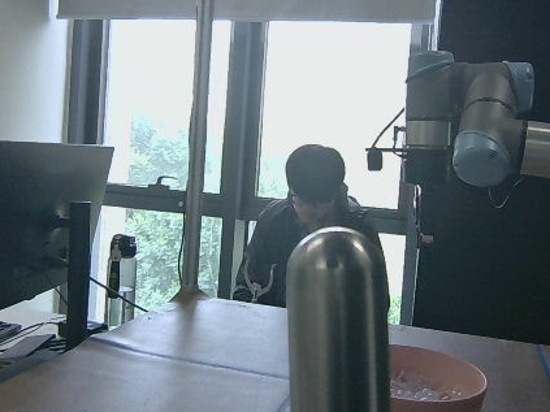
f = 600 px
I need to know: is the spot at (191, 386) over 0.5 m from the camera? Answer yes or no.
yes
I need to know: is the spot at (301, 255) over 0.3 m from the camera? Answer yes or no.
no
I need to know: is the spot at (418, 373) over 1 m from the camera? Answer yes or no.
no
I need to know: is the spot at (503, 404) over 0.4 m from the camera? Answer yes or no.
yes
